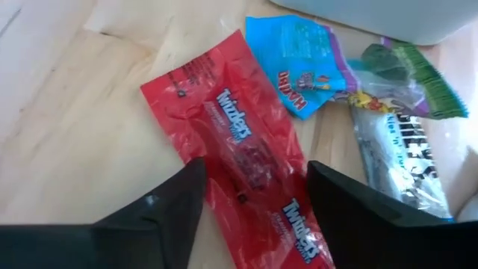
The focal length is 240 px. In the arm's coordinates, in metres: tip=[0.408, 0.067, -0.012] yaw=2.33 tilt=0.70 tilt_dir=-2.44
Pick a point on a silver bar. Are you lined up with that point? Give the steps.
Silver bar: pixel (396, 150)
Where the gripper would land if lowered vertically: (260, 173)
Error right in the image ≈ 0.057 m
Error up in the image ≈ 0.008 m
Image right, in the arm's axes = (cos(yaw), sin(yaw)) = (cos(2.33), sin(2.33)) = (-0.688, 0.725)
Image up, in the arm's axes = (-sin(yaw), cos(yaw)) = (-0.725, -0.688)
Move = error right * image right + error up * image up = 0.057 * (-0.688, 0.725) + 0.008 * (-0.725, -0.688) = (-0.045, 0.036) m
Goal = tip + move = (0.408, 0.067) + (-0.045, 0.036) = (0.363, 0.103) m
Length of the move = sqrt((-0.045)^2 + 0.036^2) = 0.058 m
Lined up (within 0.02 m)? 0.058 >= 0.02, so no
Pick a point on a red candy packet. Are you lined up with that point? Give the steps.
Red candy packet: pixel (240, 142)
Where the gripper would land if lowered vertically: (260, 173)
Error right in the image ≈ -0.010 m
Error up in the image ≈ 0.010 m
Image right, in the arm's axes = (cos(yaw), sin(yaw)) = (cos(2.33), sin(2.33)) = (-0.688, 0.725)
Image up, in the arm's axes = (-sin(yaw), cos(yaw)) = (-0.725, -0.688)
Move = error right * image right + error up * image up = -0.010 * (-0.688, 0.725) + 0.010 * (-0.725, -0.688) = (0.000, -0.014) m
Goal = tip + move = (0.408, 0.067) + (0.000, -0.014) = (0.408, 0.053) m
Length of the move = sqrt(0.000^2 + (-0.014)^2) = 0.014 m
Lined up (within 0.02 m)? 0.014 < 0.02, so yes
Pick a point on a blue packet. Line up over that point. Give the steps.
Blue packet: pixel (299, 55)
Where the gripper would land if lowered vertically: (260, 173)
Error right in the image ≈ 0.016 m
Error up in the image ≈ 0.051 m
Image right, in the arm's axes = (cos(yaw), sin(yaw)) = (cos(2.33), sin(2.33)) = (-0.688, 0.725)
Image up, in the arm's axes = (-sin(yaw), cos(yaw)) = (-0.725, -0.688)
Move = error right * image right + error up * image up = 0.016 * (-0.688, 0.725) + 0.051 * (-0.725, -0.688) = (-0.048, -0.023) m
Goal = tip + move = (0.408, 0.067) + (-0.048, -0.023) = (0.360, 0.044) m
Length of the move = sqrt((-0.048)^2 + (-0.023)^2) = 0.053 m
Already lined up (within 0.02 m)? 0.053 >= 0.02, so no
